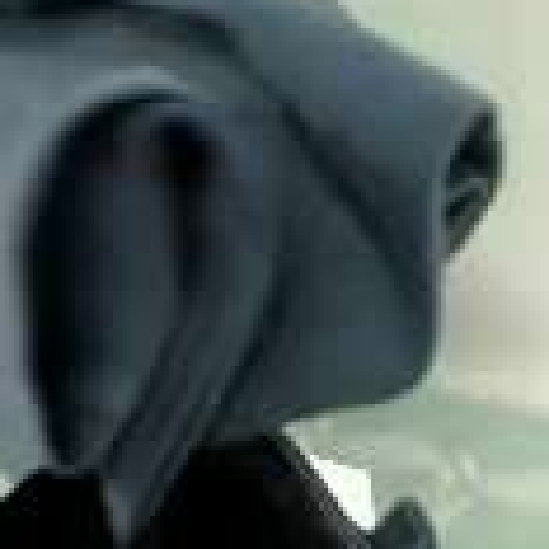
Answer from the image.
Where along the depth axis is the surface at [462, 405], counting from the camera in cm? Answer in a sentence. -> The depth of the surface at [462, 405] is 23.4 cm.
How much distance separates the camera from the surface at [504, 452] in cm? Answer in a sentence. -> Relative to the camera, the surface at [504, 452] sits at a depth of 23.4 cm.
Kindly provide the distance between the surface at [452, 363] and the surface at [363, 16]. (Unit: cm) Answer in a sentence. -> Between the surface at [452, 363] and the surface at [363, 16], the distance is 7.4 cm.
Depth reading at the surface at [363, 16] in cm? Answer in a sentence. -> Measured from the camera, the surface at [363, 16] is 20.3 cm away.
